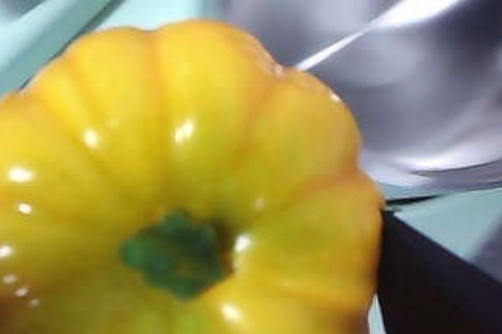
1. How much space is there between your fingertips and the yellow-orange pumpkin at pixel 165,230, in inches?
1.0 in
